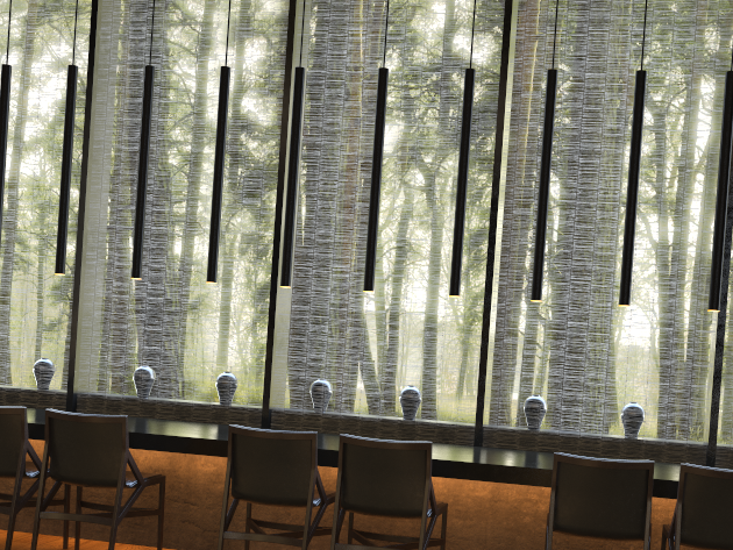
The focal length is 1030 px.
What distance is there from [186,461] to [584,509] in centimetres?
243

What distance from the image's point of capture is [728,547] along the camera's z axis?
4584 millimetres

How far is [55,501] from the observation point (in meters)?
5.72

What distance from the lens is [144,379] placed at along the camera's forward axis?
749 centimetres

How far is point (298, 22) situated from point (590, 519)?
425 centimetres

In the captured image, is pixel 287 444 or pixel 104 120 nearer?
pixel 287 444

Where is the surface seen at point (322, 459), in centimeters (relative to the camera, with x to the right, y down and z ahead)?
(-23, 99, 545)

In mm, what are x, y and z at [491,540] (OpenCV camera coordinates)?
(686, 1455, 5533)

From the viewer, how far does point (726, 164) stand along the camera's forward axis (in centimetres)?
546

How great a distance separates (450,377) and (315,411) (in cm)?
1298

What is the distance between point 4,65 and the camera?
6.50 meters

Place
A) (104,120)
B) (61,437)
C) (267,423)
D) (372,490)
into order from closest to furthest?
1. (372,490)
2. (61,437)
3. (267,423)
4. (104,120)

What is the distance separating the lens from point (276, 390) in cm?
721

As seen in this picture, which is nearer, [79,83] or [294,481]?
[294,481]

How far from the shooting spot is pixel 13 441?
5.42m

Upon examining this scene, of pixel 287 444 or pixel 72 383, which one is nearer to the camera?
pixel 287 444

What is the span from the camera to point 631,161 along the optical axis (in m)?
5.58

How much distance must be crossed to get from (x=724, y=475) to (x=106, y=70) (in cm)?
542

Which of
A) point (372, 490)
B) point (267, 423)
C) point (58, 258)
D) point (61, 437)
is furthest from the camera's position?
point (267, 423)

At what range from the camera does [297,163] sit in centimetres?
602

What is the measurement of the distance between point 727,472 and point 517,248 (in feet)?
50.8

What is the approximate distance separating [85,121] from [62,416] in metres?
3.04

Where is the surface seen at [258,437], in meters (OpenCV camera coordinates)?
(-0.53, 0.81, 5.06)
